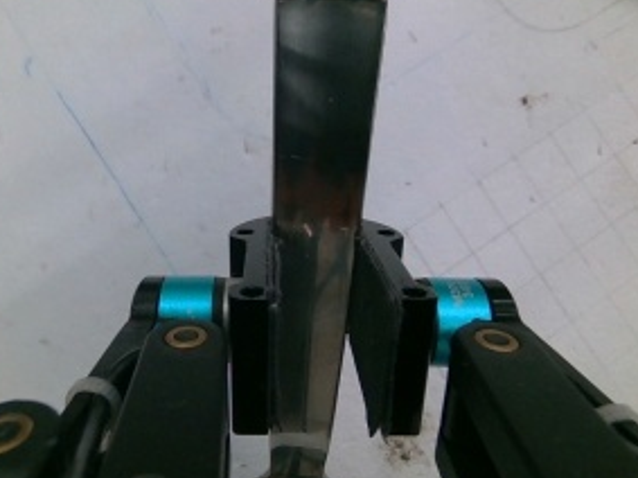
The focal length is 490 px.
Ranking the shank at 316,246 and the surface at 465,102 by distance from the camera, which comes out farther? Format: JSON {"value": "surface at 465,102"}
Estimate the camera's range to the surface at 305,346. (in inches) Format: JSON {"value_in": 3.7}
Quick one: the surface at 616,201 nearer the lens than the surface at 50,310? Format: JSON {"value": false}
Calculate the distance from the surface at 82,217 to the shank at 316,246. (in inches) Format: JSON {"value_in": 6.0}
Let me know the depth of the surface at 19,109. (in inches) Format: JSON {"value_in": 7.8}
How far does the surface at 50,310 sit from the surface at 19,109? (in inches) Format: JSON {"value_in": 3.5}
